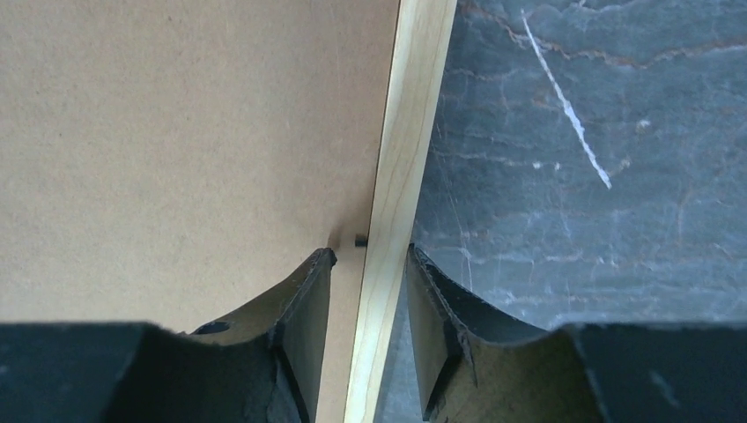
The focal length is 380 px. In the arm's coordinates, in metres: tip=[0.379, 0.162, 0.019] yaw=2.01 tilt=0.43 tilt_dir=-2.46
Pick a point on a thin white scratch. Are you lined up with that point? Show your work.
Thin white scratch: at (558, 92)
Going straight down, the gripper lands at: (368, 249)
Gap right in the picture: about 0.062 m
Gap up in the picture: about 0.062 m
Picture right, in the arm's axes = (cos(yaw), sin(yaw)) = (cos(2.01), sin(2.01)) = (-0.425, 0.905)
Picture up, in the arm's axes = (-sin(yaw), cos(yaw)) = (-0.905, -0.425)
Move = gap right * picture right + gap up * picture up = 0.062 * (-0.425, 0.905) + 0.062 * (-0.905, -0.425) = (-0.082, 0.030) m
Target = tip + move = (0.379, 0.162) + (-0.082, 0.030) = (0.297, 0.192) m
Length of the move = sqrt((-0.082)^2 + 0.030^2) = 0.087 m
Lined up (within 0.02 m)? 0.087 >= 0.02, so no
